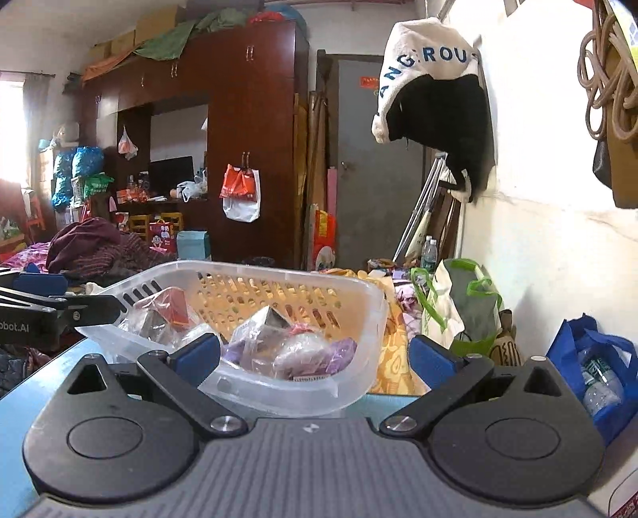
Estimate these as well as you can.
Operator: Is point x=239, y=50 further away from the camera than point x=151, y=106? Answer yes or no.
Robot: no
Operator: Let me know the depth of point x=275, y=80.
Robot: 6.9 ft
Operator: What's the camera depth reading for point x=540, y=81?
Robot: 1.8 ft
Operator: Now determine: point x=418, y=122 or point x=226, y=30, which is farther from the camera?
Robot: point x=226, y=30
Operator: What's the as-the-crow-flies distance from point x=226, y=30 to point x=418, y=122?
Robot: 7.2 ft
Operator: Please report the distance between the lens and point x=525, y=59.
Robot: 1.9 ft
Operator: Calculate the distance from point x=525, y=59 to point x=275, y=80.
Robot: 6.6 ft
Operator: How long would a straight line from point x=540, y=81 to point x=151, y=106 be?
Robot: 10.5 ft
